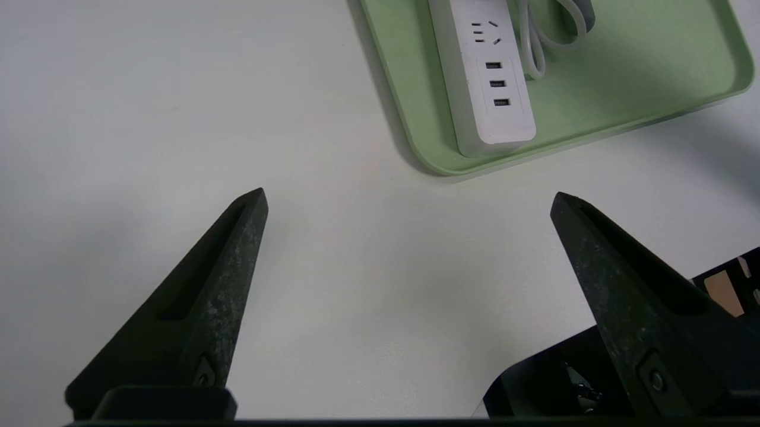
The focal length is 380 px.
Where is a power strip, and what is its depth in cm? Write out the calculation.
Pixel: (489, 102)
Endpoints: (444, 80), (520, 64)
Size in pixels = √((520 − 444)² + (80 − 64)²) = 78 px
Physical size ≈ 5.5 cm
Depth = focal length × physical size ÷ size in pixels = 380 × 5.5 ÷ 78 = 26.8 cm
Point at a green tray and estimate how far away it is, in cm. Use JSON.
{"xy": [661, 63], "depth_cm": 35.8}
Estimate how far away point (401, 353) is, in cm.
25.5
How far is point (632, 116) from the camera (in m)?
0.339
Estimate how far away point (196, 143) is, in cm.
24.2
